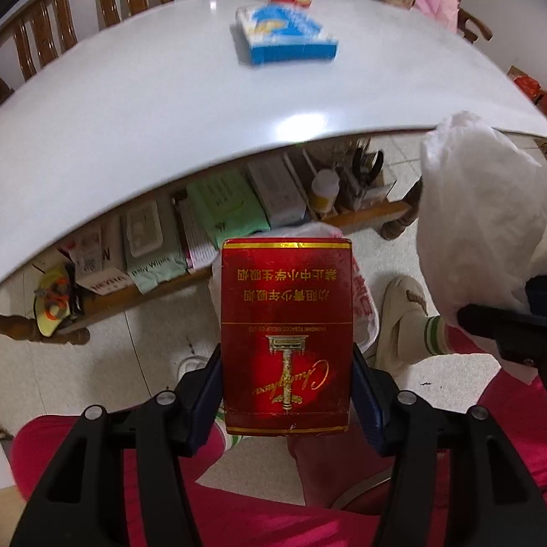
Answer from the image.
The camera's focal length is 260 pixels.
Would the red cigarette pack at <287, 333> go between two walls 3 centimetres apart?
(1) Yes
(2) No
(2) No
How far is the white table at <163, 126> from me, looking through this camera?
(1) 44.9 centimetres
(2) 28.8 centimetres
(3) 18.5 centimetres
(4) 11.9 centimetres
(4) 11.9 centimetres
How far is it from the red cigarette pack at <287, 333> over to the white table at <163, 126>?
(1) 13.4 centimetres
(2) 19.1 centimetres
(3) 6.6 centimetres
(4) 9.4 centimetres
(1) 13.4 centimetres
